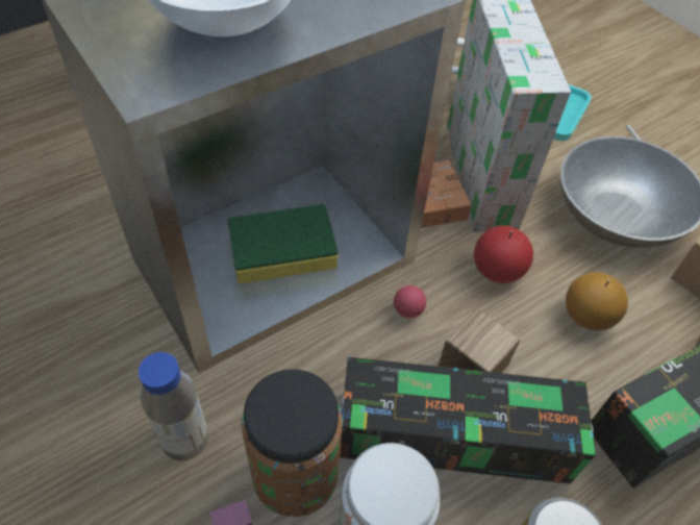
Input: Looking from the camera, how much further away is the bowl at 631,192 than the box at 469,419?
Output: 25.9 cm.
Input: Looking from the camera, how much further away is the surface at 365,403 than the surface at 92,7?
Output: 9.3 cm.
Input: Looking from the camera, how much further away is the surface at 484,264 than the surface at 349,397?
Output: 13.6 cm.
